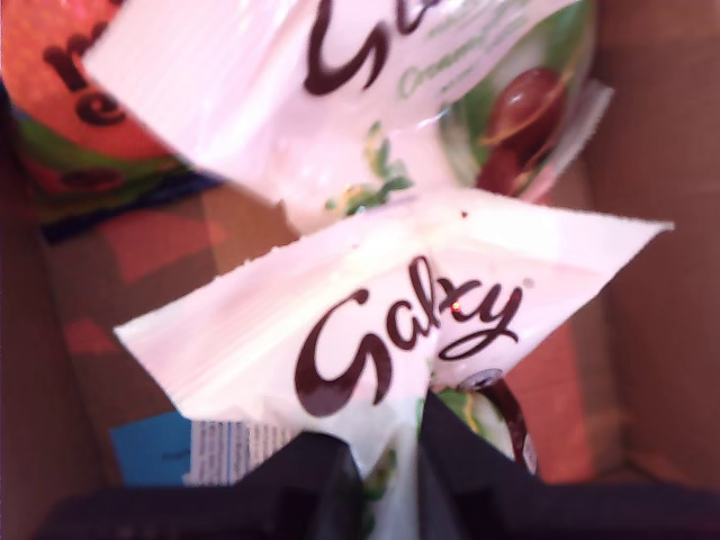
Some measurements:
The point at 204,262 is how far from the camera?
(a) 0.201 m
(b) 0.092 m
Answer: a
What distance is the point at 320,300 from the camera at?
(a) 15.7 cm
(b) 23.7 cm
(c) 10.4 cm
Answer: c
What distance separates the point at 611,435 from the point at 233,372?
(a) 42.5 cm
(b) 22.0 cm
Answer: b
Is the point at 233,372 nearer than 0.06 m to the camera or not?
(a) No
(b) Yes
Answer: a
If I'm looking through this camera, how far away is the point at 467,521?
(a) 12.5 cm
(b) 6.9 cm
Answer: b
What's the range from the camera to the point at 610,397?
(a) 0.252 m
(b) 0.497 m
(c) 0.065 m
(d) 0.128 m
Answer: a
